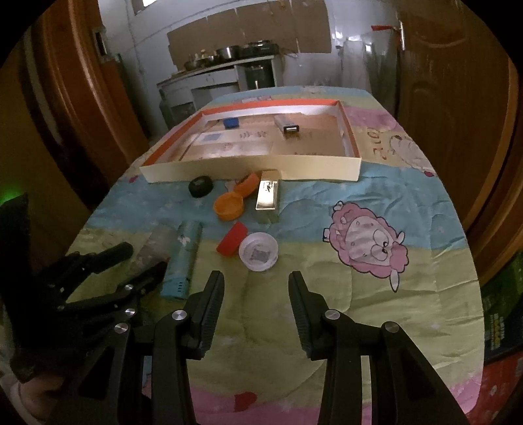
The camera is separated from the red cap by 154 mm.
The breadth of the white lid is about 31 mm.
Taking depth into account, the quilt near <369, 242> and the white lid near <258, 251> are 95 mm apart.
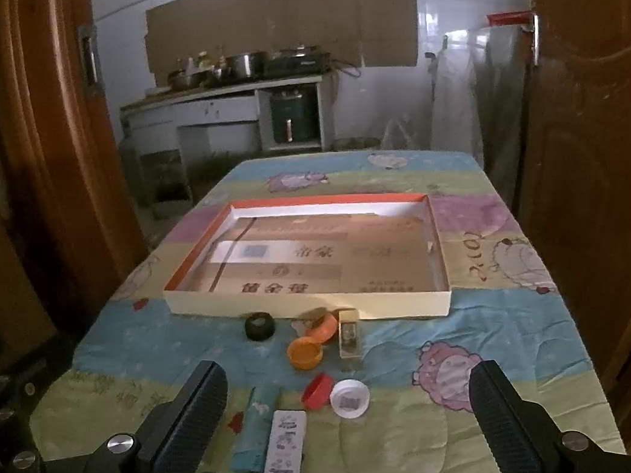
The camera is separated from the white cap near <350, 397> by 279 mm.
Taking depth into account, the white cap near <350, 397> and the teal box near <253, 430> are 79 mm apart.
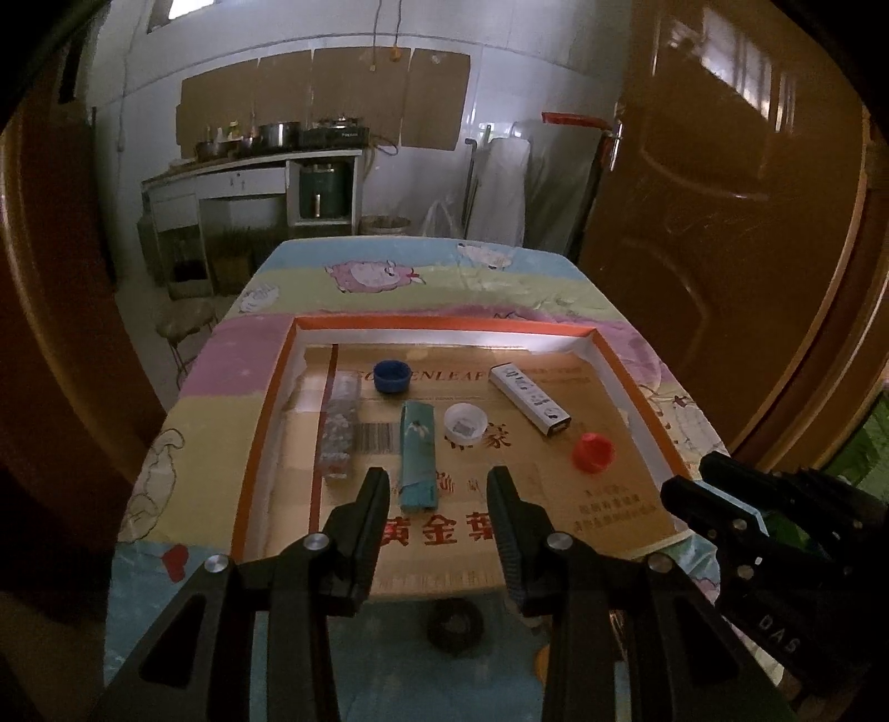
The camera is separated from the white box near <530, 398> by 260 mm.
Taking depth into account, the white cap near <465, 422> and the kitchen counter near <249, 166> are 1643 mm apart.
